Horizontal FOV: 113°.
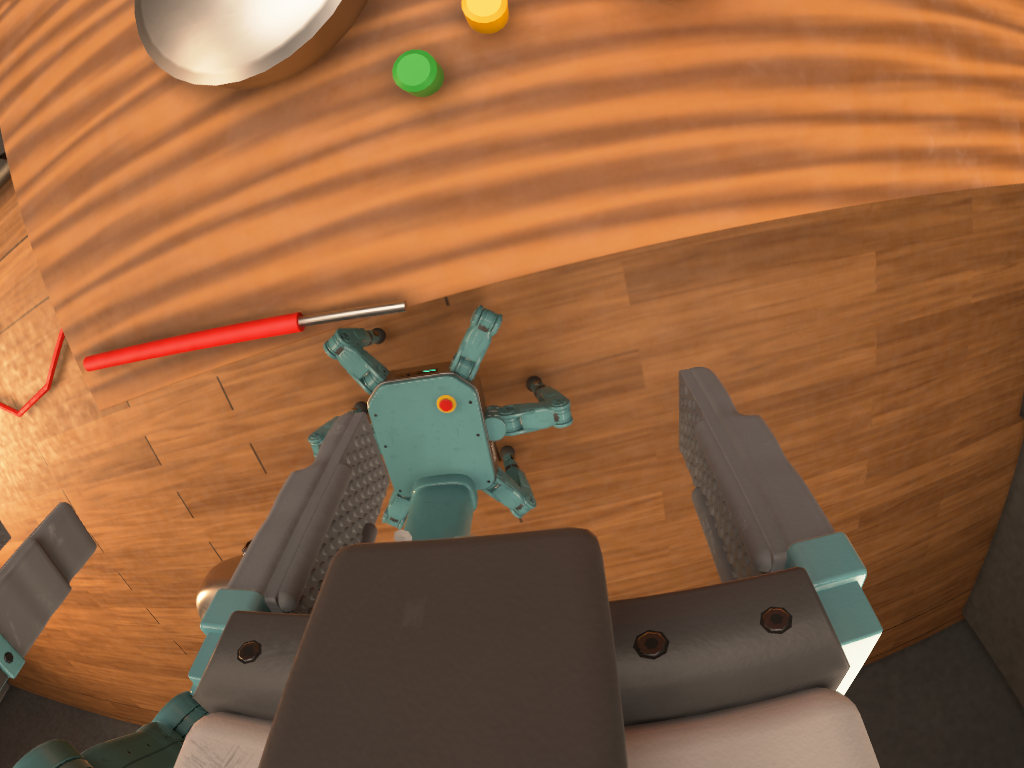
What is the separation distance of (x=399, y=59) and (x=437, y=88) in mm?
52

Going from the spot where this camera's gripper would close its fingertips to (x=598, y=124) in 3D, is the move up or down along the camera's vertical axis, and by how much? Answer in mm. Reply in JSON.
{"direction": "up", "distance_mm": 259}

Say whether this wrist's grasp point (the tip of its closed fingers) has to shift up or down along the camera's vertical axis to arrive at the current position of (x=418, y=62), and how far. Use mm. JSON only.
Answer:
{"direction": "up", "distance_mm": 290}

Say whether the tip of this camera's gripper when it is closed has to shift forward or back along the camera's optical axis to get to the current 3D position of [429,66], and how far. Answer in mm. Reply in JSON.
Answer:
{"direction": "forward", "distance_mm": 224}

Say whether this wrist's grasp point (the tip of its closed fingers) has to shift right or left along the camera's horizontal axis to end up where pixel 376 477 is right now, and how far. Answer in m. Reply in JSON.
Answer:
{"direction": "left", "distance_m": 0.046}

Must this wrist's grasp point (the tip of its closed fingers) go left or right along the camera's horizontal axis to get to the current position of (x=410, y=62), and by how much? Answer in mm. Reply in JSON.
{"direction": "left", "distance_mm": 91}

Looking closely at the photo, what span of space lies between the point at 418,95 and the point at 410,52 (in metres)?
0.049

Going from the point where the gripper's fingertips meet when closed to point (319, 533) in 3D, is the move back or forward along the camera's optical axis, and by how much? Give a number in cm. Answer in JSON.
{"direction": "back", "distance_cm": 4.8}

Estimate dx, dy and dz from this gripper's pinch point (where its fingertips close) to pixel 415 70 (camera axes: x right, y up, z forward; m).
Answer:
(-0.087, 0.283, 0.225)

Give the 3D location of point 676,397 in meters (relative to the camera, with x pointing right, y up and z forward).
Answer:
(0.494, -0.041, 1.501)

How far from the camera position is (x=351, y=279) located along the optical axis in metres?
0.511

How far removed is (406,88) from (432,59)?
34 mm

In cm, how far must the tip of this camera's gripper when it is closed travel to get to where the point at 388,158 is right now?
40.0

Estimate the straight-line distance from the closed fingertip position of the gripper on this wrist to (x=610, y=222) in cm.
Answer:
37.8

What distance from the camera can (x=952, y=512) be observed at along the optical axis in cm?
172.0

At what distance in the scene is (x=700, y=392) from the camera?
0.435 feet

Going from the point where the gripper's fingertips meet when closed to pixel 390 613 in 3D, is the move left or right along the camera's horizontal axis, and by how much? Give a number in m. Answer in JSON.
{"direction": "left", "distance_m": 0.016}

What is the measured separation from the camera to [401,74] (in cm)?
38.4

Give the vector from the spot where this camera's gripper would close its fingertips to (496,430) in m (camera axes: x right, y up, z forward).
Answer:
(-0.042, -0.101, 1.116)

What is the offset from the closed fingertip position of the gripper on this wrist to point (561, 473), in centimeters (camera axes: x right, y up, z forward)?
(15.3, -27.0, 146.4)
